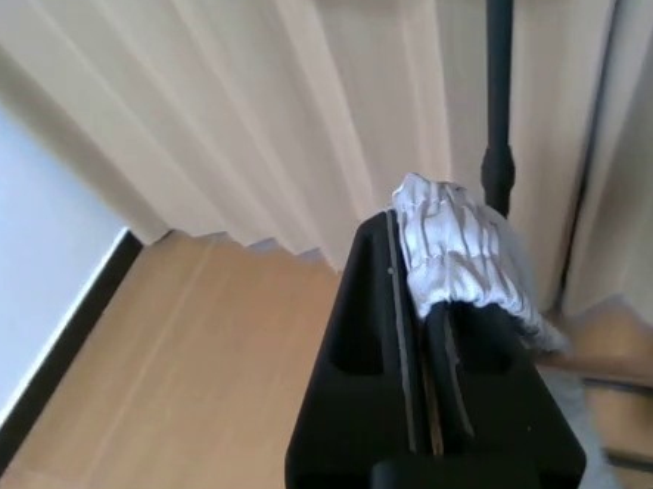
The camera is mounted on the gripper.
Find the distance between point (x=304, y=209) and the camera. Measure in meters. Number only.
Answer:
1.19
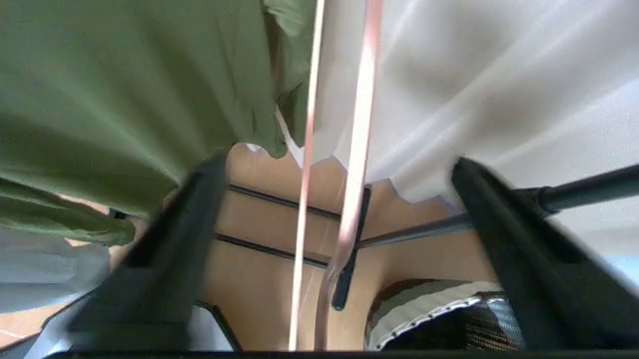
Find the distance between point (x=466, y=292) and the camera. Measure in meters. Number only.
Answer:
0.67
